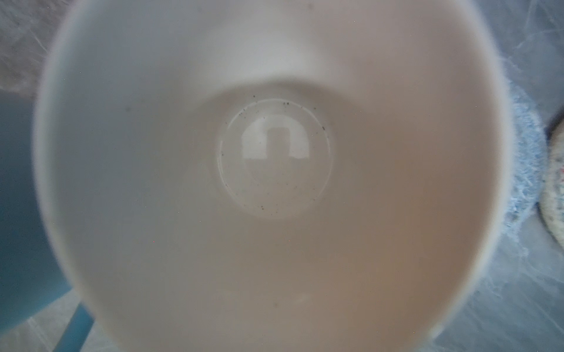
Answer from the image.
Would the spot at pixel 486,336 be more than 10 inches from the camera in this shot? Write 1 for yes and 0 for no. 0
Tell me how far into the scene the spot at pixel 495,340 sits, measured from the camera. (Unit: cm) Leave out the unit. 12.7
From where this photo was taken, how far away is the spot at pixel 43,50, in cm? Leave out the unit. 14.4
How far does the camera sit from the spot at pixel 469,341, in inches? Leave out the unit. 5.1
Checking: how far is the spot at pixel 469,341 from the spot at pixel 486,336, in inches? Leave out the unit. 0.4
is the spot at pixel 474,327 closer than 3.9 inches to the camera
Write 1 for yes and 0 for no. 0
